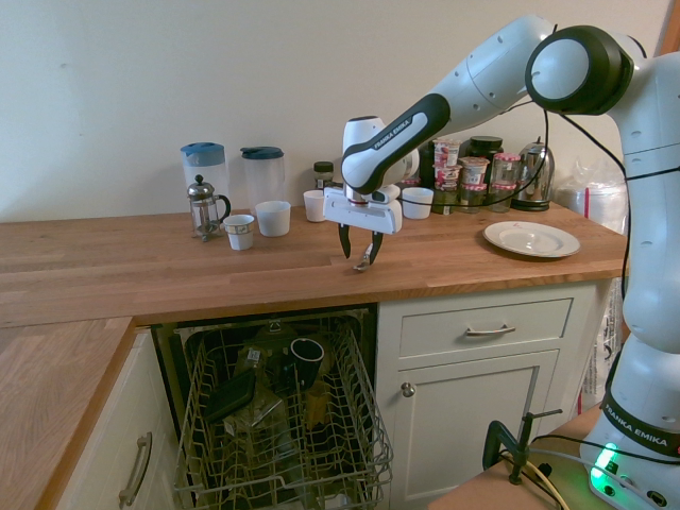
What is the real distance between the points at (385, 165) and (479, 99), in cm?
19.2
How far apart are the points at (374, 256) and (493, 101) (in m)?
0.472
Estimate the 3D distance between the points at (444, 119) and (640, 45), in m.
0.273
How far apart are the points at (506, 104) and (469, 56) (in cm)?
9.7
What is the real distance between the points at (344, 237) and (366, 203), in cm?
12.3
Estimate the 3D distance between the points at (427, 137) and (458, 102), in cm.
7.2
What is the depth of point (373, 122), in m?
0.892
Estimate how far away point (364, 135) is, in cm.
89.8
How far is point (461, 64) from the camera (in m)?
0.691
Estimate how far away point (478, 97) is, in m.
0.674
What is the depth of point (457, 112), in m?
0.694
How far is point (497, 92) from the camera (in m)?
0.656
